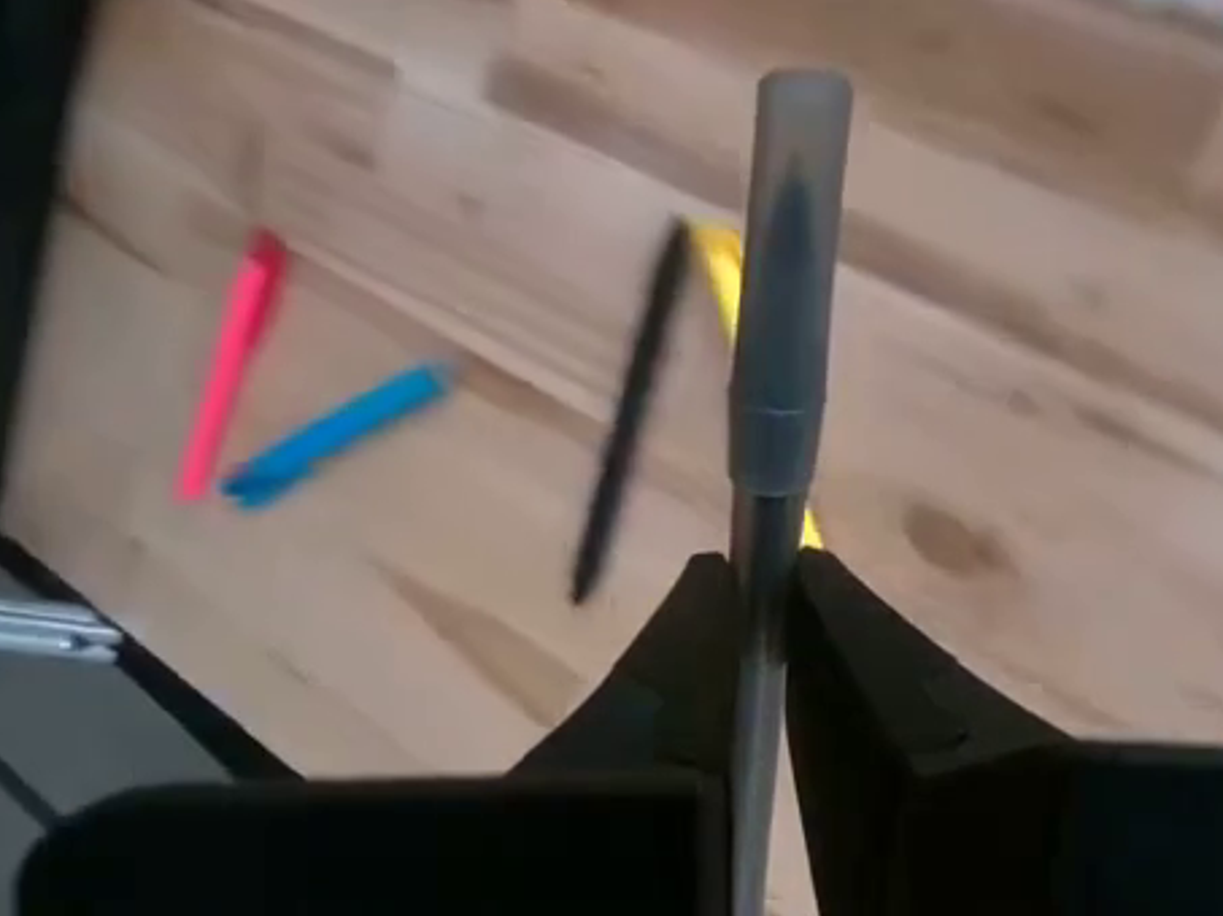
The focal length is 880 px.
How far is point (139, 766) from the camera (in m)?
0.457
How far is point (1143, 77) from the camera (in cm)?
24.0
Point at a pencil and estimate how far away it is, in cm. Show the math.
Position in the image: (673, 255)
Opposite edges: (578, 604), (682, 223)
Size in pixels = √((682 - 578)² + (604 - 223)²) = 395 px
Real size ≈ 14.5 cm
Depth = focal length · real size / size in pixels = 880 · 14.5 / 395 = 32.3 cm
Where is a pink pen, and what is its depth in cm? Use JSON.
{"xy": [265, 258], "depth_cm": 37.2}
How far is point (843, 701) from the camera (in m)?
0.070
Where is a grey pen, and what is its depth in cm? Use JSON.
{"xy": [781, 317], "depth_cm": 9.2}
